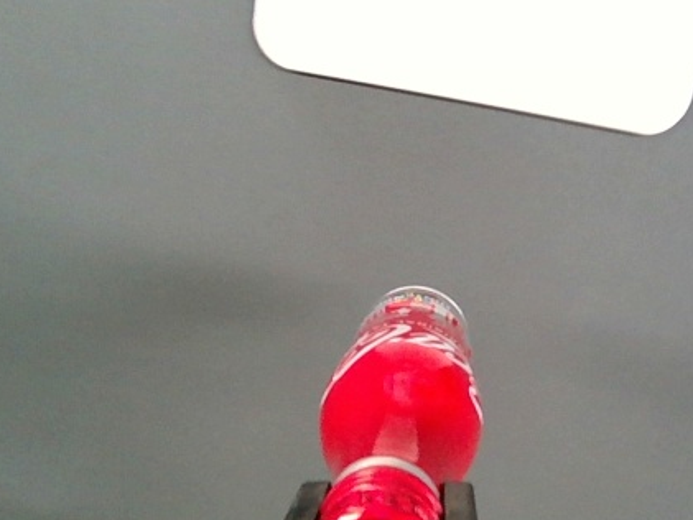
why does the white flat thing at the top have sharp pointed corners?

it doesn't, the corners you can see are rounded.

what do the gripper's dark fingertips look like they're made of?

they look like black plastic or rubber.

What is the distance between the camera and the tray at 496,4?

0.536 m

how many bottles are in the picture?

there's just one bottle.

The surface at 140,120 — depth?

0.581 m

